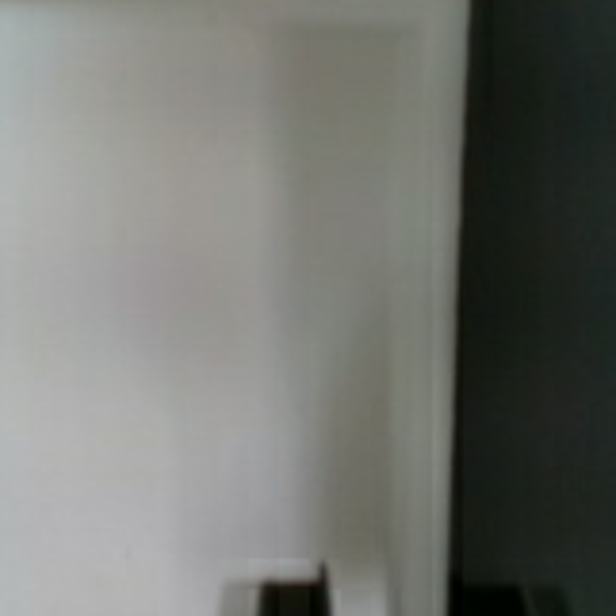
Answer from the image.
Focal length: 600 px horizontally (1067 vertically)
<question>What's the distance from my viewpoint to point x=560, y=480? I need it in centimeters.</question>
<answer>That's 19.1 centimeters.</answer>
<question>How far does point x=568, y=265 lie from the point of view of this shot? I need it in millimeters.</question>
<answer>It's about 182 millimeters away.</answer>
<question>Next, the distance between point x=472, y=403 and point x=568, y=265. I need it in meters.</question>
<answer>About 0.038 meters.</answer>
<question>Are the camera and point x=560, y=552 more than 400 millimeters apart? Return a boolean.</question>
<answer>False</answer>
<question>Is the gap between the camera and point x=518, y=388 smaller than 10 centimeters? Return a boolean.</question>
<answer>False</answer>
